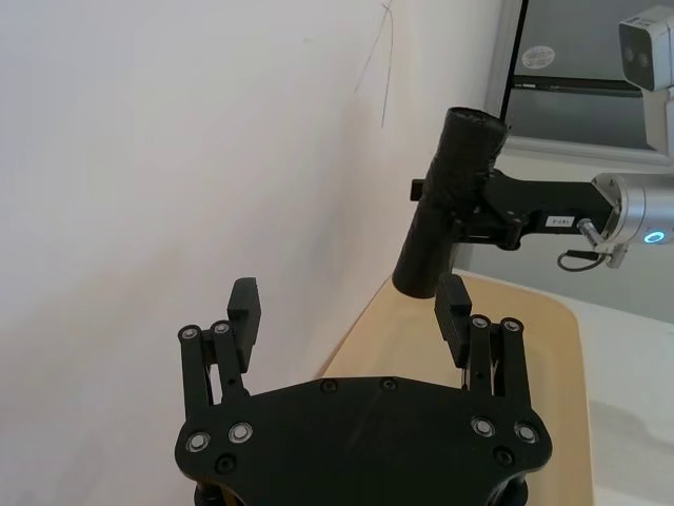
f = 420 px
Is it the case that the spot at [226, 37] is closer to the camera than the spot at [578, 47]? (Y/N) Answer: Y
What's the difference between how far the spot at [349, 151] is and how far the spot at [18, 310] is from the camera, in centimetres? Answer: Just about 24.5 cm.
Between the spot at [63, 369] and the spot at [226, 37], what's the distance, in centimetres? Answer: Roughly 18.3 cm.
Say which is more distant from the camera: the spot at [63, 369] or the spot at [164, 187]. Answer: My answer is the spot at [164, 187].
